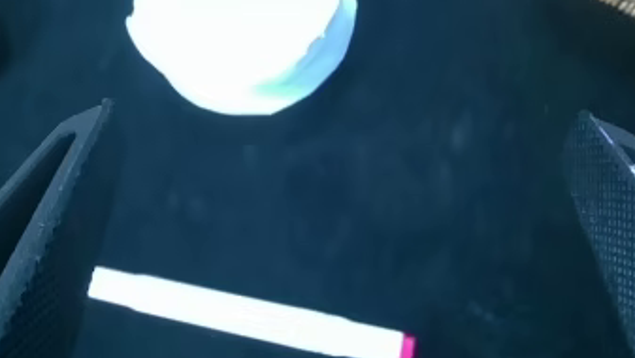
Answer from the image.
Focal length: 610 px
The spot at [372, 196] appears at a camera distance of 274 millimetres.
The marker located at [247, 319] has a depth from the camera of 265 millimetres.
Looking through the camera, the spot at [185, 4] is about 280 millimetres away.
